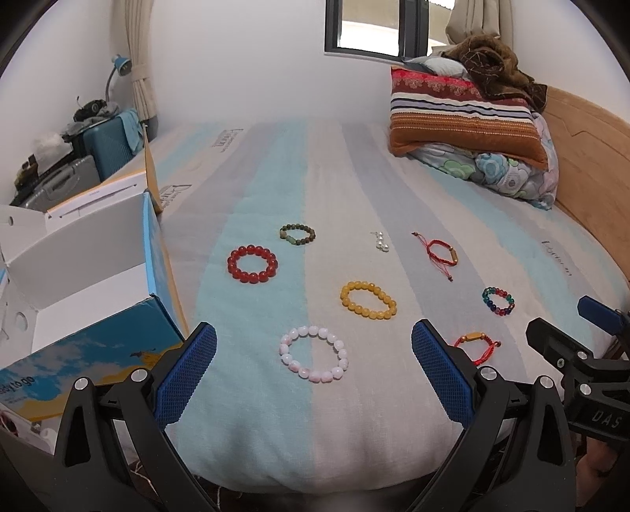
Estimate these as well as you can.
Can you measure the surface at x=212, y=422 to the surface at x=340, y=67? Approximately 1.391 m.
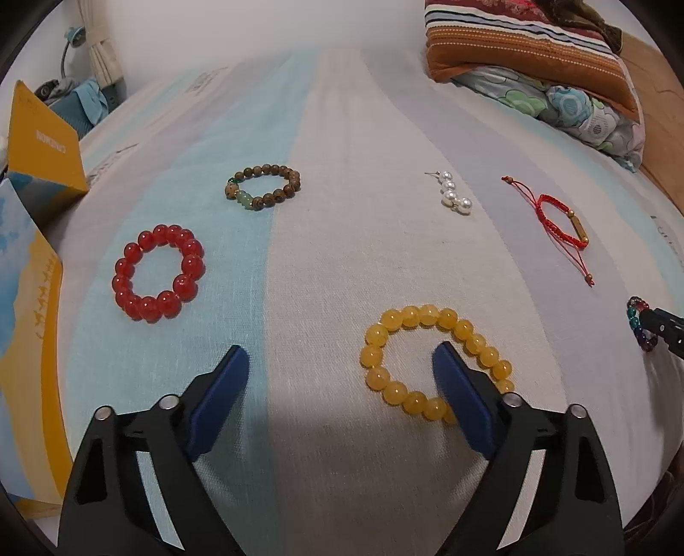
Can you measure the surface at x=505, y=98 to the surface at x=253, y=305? Approximately 0.806 m.
